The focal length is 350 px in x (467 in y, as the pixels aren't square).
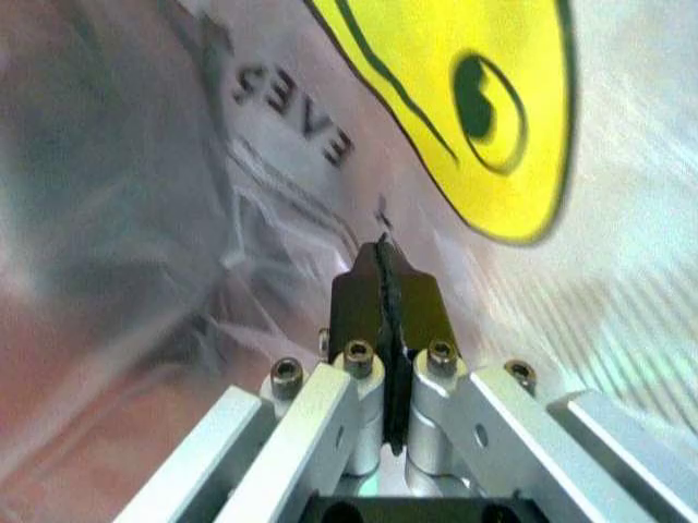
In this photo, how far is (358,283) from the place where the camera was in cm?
11.9
